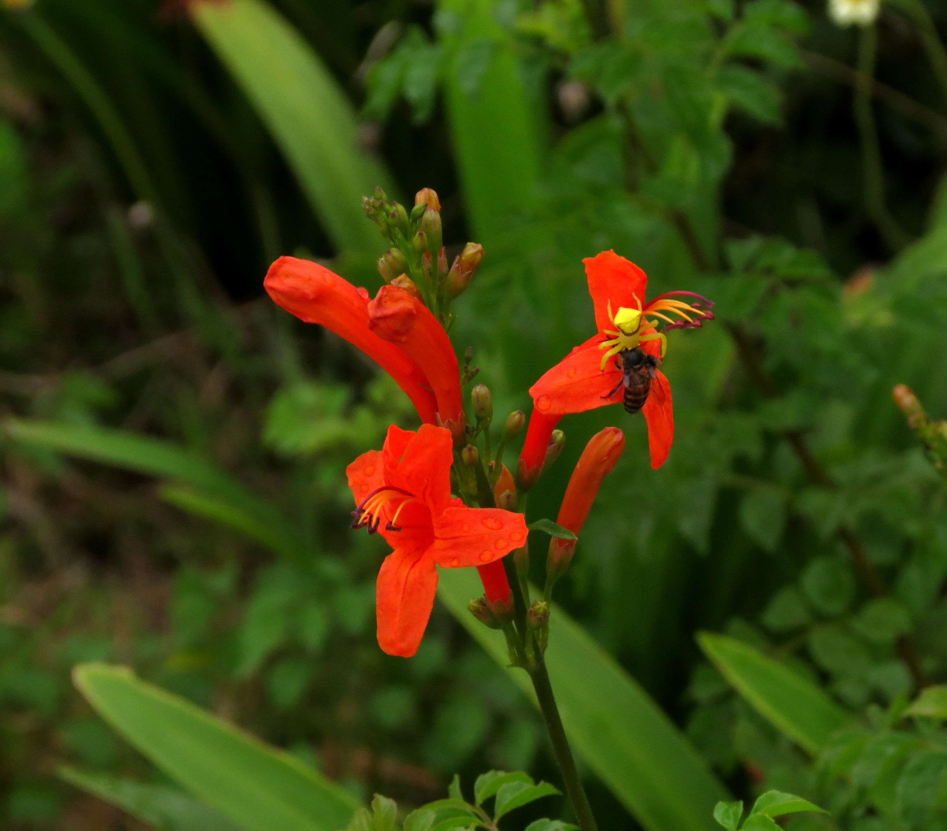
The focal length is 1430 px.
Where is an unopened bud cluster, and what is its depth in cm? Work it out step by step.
Location: (421, 251)
Edge pixels: (379, 188), (452, 319)
Size in pixels = √((452 - 379)² + (319 - 188)²) = 150 px
Actual size ≈ 2.5 cm
Distance from the camera = focal length · actual size / size in pixels = 1430 · 2.5 / 150 = 23.8 cm
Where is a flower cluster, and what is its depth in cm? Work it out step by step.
Location: (446, 450)
Edge pixels: (427, 188), (514, 661)
Size in pixels = √((514 - 427)² + (661 - 188)²) = 481 px
Actual size ≈ 8.1 cm
Distance from the camera = focal length · actual size / size in pixels = 1430 · 8.1 / 481 = 24.1 cm
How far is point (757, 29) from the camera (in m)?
0.352
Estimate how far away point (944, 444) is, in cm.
28.1
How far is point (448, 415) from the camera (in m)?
0.243
